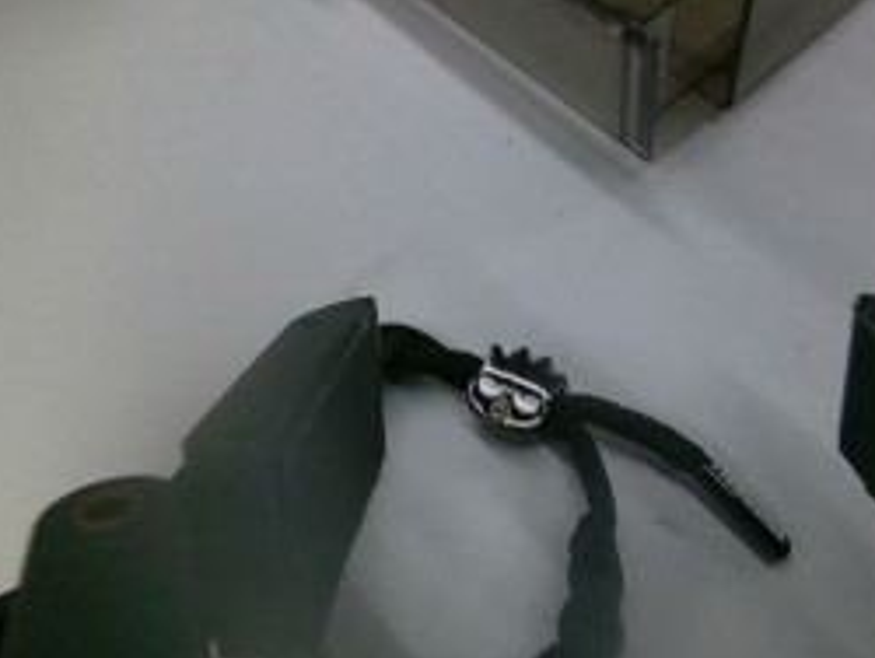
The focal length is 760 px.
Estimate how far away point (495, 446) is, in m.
0.126
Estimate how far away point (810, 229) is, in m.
0.140
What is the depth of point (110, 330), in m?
0.141
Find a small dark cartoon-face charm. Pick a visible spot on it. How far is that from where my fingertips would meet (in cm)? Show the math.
Where the fingertips would meet: at (608, 344), depth ≈ 11.2 cm
Small dark cartoon-face charm: at (516, 386), depth ≈ 12.3 cm
Forward = object depth - fingertip depth = 12.3 - 11.2 = 1.1 cm
Right of the fingertips ≈ -1.4 cm
Down from the fingertips ≈ 0.7 cm
Straight-line distance = √(forward² + right² + down²) = √(1.1² + (-1.4)² + 0.7²) = 1.9 cm
